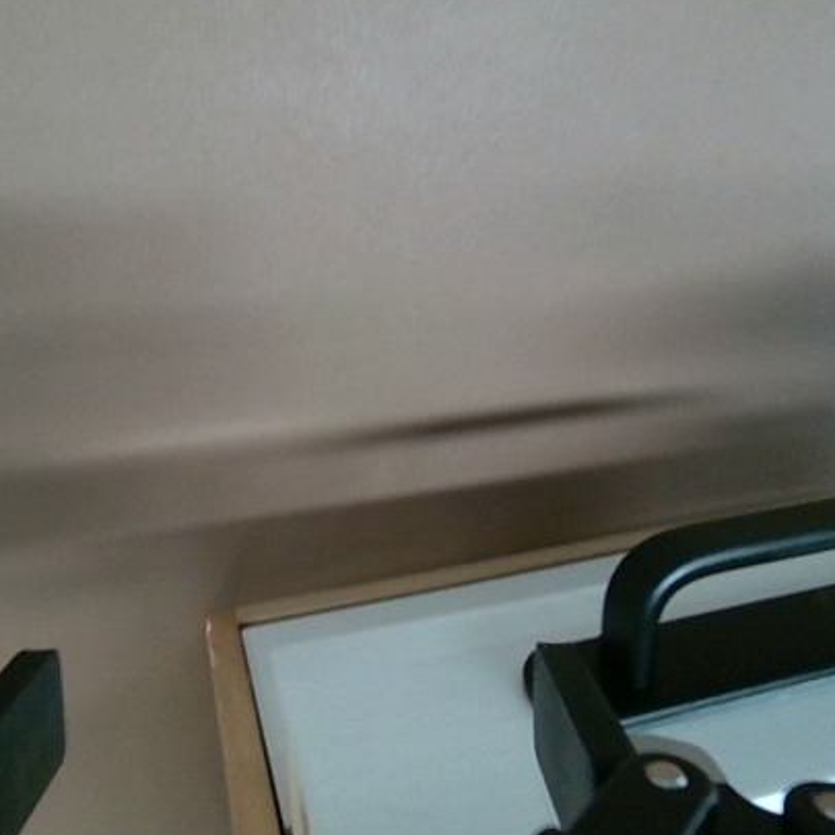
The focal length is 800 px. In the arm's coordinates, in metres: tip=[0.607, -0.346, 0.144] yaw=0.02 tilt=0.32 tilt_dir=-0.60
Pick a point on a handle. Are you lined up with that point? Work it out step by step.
Handle: pixel (798, 547)
Where the gripper would land: (222, 423)
Error right in the image ~ 0.116 m
Error up in the image ~ 0.011 m (measured parallel to the ground, though from here the point appears below the landing spot)
Image right, in the arm's axes = (cos(yaw), sin(yaw)) = (cos(0.02), sin(0.02)) = (1.000, 0.020)
Image up, in the arm's axes = (-sin(yaw), cos(yaw)) = (-0.020, 1.000)
Move = error right * image right + error up * image up = 0.116 * (1.000, 0.020) + 0.011 * (-0.020, 1.000) = (0.116, 0.013) m
Goal = tip + move = (0.607, -0.346) + (0.116, 0.013) = (0.723, -0.333) m
Distance to move = sqrt(0.116**2 + 0.013**2) = 0.117 m
Lined up (within 0.02 m)? 0.117 >= 0.02, so no
